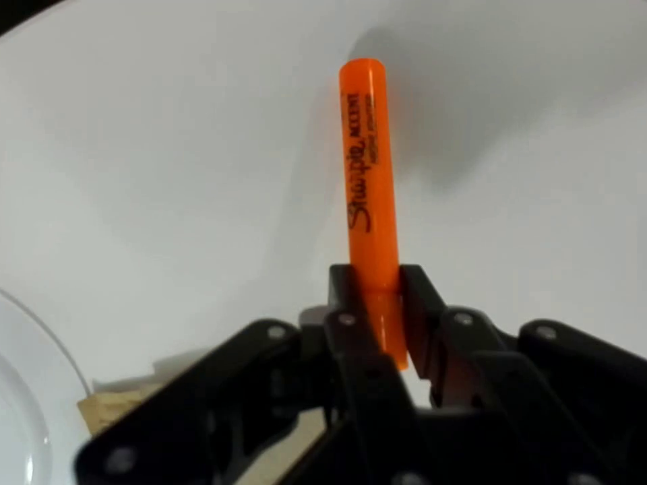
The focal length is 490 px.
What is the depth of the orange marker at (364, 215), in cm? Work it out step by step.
Real size ~ 1.6 cm
Endpoints: (347, 217), (395, 213)
Size in the image = sqrt((395 - 347)**2 + (217 - 213)**2) = 48 px
Depth = focal length * real size / size in the image = 490 * 1.6 / 48 = 16.3 cm
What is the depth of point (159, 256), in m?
0.219
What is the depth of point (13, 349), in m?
0.231
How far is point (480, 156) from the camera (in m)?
0.204
